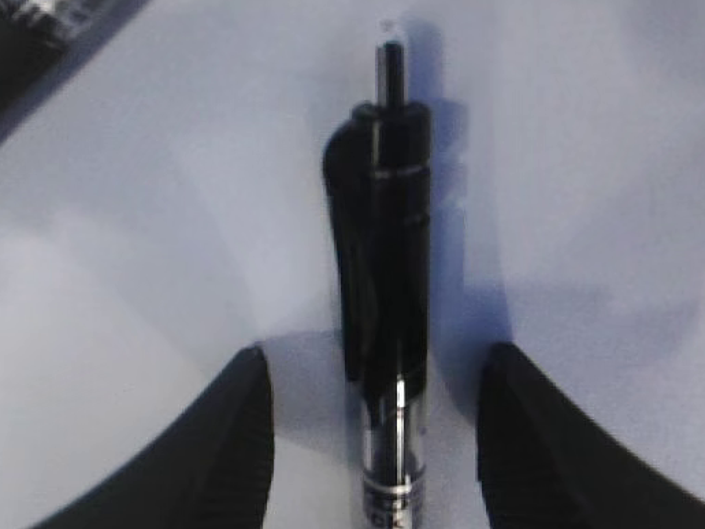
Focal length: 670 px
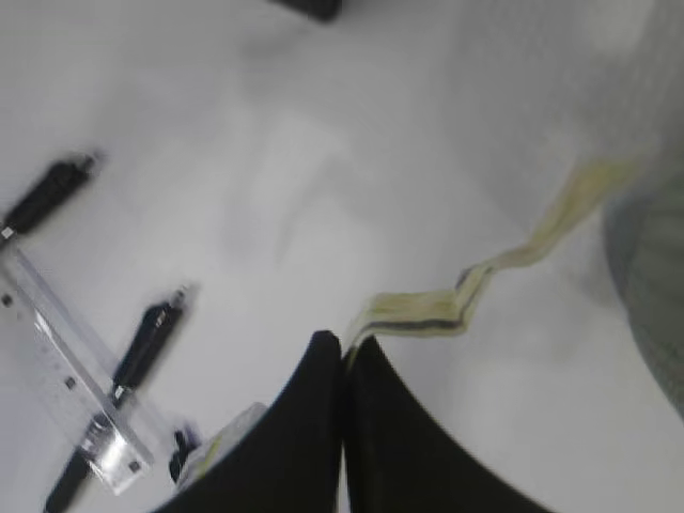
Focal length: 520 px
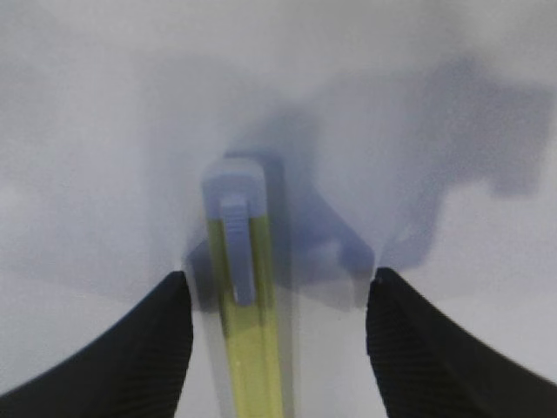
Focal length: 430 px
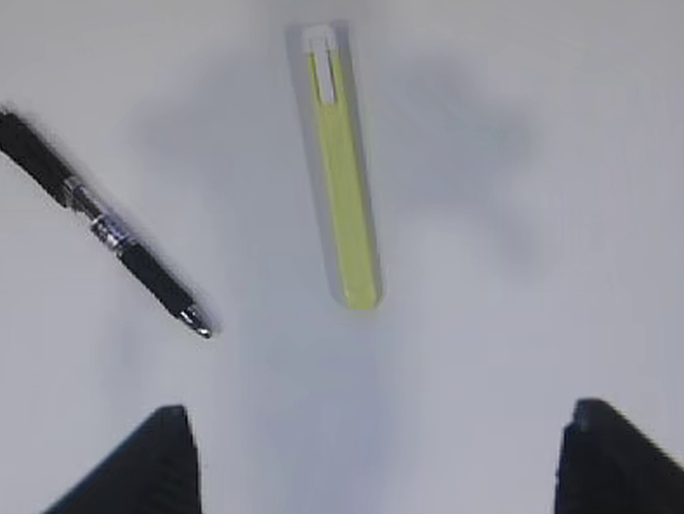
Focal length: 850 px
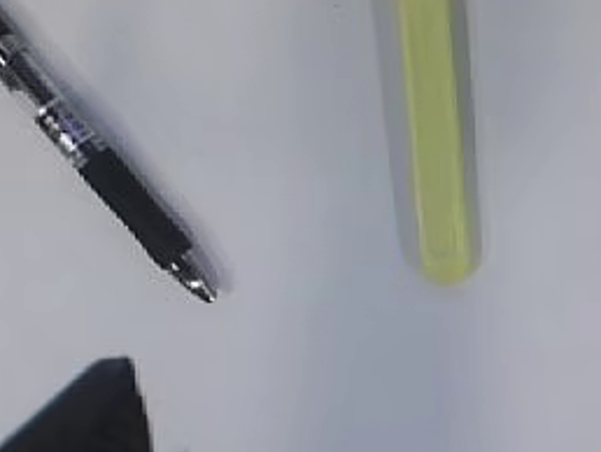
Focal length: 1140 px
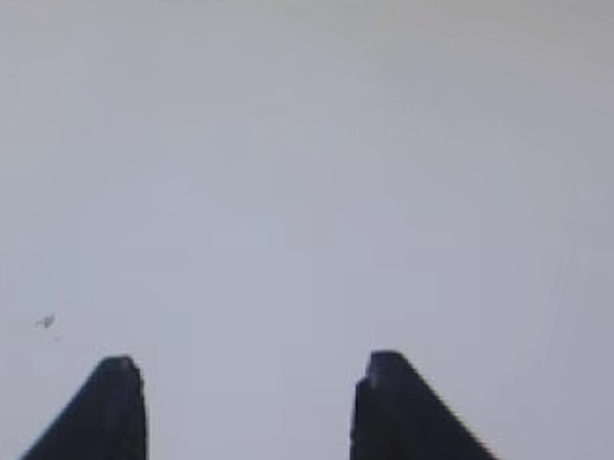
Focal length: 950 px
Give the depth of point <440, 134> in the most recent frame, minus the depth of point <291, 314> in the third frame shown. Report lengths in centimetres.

30.3 centimeters

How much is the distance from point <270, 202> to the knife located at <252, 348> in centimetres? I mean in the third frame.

4.3 centimeters

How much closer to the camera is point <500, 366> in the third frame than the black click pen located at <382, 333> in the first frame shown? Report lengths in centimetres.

3.3 centimeters

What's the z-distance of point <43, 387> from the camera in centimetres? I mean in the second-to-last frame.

36.7 centimeters

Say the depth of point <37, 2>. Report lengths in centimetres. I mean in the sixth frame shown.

47.3 centimeters

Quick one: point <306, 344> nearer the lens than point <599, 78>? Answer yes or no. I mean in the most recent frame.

yes

